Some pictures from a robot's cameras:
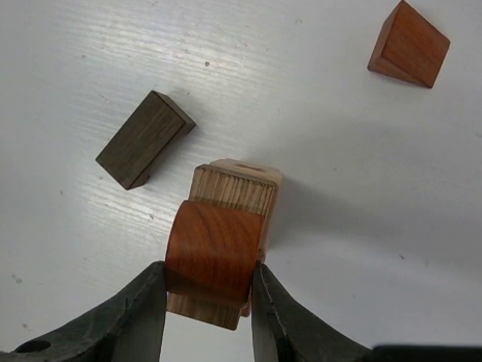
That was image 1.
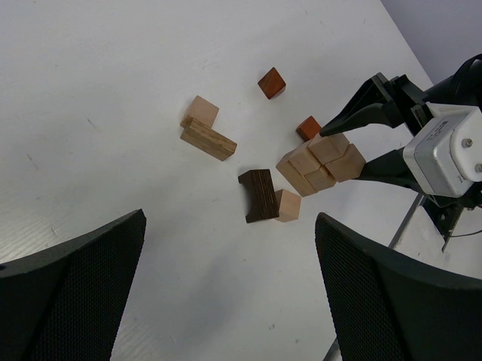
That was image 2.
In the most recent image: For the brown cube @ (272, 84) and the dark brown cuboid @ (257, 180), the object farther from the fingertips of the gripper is the brown cube.
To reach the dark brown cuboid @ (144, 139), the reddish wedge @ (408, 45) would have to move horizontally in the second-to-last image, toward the left.
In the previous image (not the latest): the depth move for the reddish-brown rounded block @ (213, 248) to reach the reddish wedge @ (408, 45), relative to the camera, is farther
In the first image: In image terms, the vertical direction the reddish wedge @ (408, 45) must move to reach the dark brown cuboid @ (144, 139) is down.
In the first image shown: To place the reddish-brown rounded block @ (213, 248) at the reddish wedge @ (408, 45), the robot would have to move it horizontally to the right in the image.
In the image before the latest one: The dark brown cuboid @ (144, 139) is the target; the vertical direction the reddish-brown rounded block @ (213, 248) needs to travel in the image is up.
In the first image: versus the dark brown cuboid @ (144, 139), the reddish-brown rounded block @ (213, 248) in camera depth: closer
